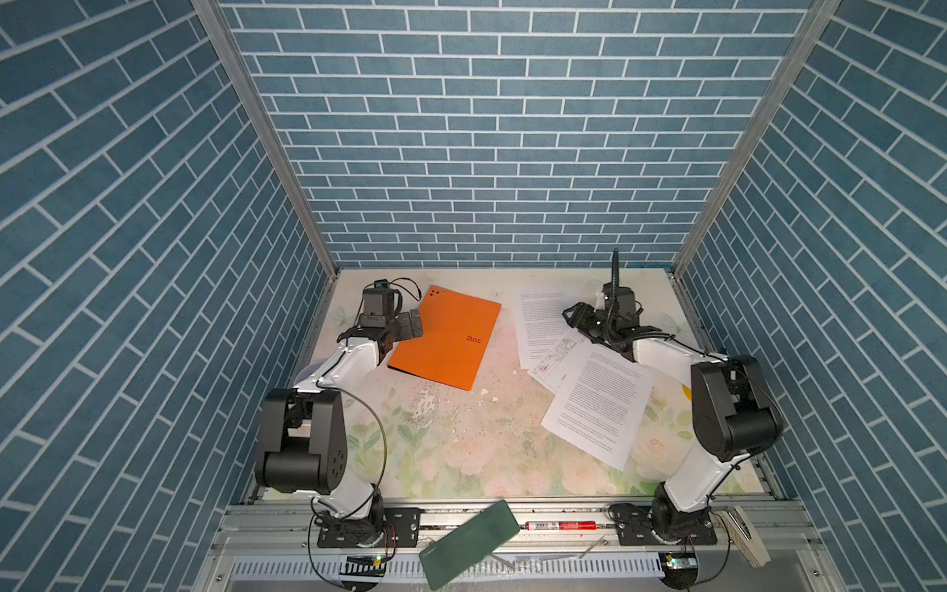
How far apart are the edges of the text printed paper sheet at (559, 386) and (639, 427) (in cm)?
21.6
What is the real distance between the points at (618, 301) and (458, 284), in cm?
57.5
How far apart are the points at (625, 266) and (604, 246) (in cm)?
13.6
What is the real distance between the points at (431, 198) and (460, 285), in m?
0.287
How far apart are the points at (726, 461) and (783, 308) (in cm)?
50.2
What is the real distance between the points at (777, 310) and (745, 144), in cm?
42.8
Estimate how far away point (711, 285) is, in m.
1.105
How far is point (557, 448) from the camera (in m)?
0.863
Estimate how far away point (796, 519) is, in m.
0.794
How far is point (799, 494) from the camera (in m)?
0.793
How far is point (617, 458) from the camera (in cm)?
85.1
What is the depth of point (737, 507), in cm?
75.5
